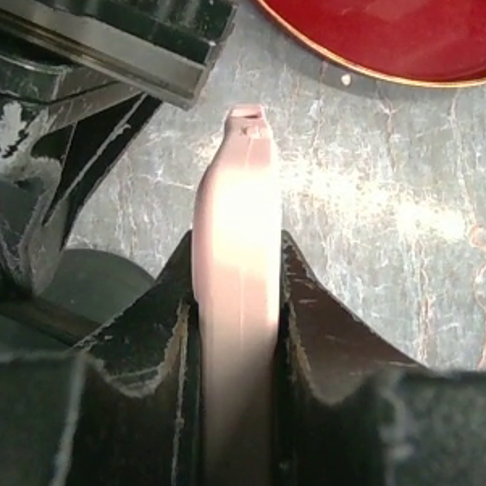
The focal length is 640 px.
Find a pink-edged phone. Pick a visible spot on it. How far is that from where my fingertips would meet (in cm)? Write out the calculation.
Where the fingertips would meet: at (241, 246), depth ≈ 14.9 cm
Pink-edged phone: at (239, 181), depth ≈ 9.8 cm
Forward = object depth − fingertip depth = 9.8 − 14.9 = -5.1 cm
Right of the fingertips ≈ 0.0 cm
Down from the fingertips ≈ -1.6 cm
Total distance = √(forward² + right² + down²) = √((-5.1)² + 0.0² + (-1.6)²) = 5.3 cm
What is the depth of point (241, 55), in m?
0.394
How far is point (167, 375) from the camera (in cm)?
7.1
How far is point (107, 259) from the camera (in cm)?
35.6
